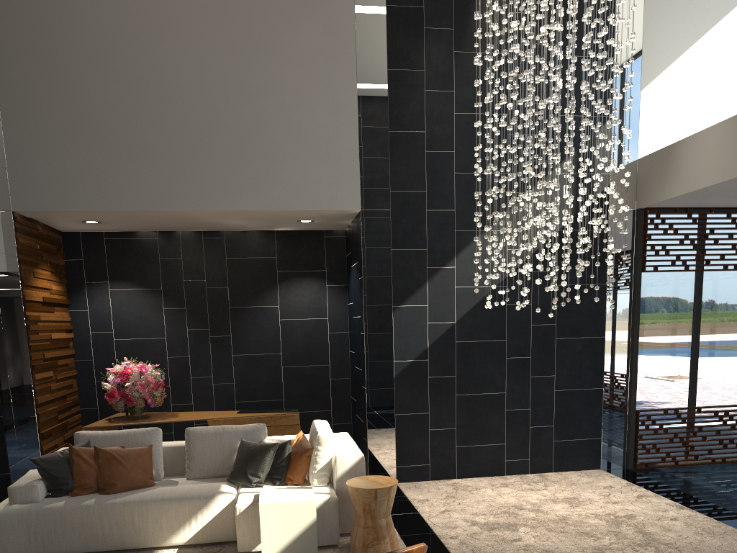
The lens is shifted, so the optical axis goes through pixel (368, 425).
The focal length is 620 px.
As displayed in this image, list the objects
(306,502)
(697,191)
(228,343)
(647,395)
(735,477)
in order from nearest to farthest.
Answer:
1. (306,502)
2. (697,191)
3. (735,477)
4. (647,395)
5. (228,343)

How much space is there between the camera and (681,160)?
19.0ft

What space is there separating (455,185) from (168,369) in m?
3.83

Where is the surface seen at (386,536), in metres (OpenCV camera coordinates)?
(0.14, 0.83, 4.62)

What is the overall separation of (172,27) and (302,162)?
1606 millimetres

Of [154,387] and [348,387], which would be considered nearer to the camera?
[154,387]

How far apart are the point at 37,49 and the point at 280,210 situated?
8.09 feet

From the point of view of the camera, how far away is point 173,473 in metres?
5.49

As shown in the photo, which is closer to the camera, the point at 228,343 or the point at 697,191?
the point at 697,191

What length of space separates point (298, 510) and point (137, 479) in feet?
4.89

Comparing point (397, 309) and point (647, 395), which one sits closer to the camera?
point (397, 309)

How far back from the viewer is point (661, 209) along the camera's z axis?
6.52m

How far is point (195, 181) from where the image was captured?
5.85 m

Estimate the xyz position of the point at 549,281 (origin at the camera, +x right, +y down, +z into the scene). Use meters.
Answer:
(1.90, -1.51, 6.52)

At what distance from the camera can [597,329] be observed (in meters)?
6.69

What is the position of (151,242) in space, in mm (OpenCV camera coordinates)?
(-2474, -2090, 7075)

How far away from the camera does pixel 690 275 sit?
6749mm

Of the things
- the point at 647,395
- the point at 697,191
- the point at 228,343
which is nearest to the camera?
the point at 697,191

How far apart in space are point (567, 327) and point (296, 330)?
3.11m

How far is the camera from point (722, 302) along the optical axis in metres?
6.86

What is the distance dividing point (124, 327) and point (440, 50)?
4.47 metres

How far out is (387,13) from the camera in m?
5.87

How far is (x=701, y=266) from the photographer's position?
22.0ft
